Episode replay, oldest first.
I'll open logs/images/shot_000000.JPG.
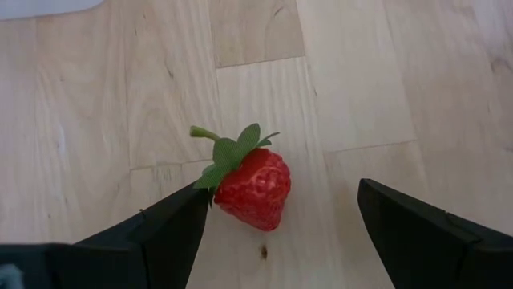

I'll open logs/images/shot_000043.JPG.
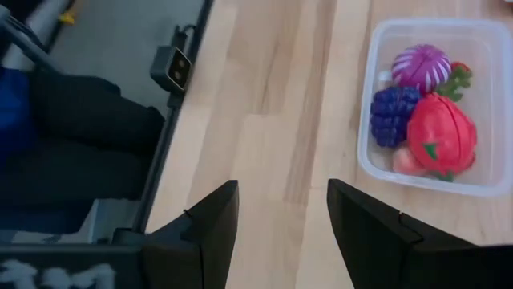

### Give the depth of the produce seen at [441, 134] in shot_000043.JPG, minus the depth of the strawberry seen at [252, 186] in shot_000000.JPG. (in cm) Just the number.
12

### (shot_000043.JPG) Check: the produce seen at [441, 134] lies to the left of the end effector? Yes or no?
no

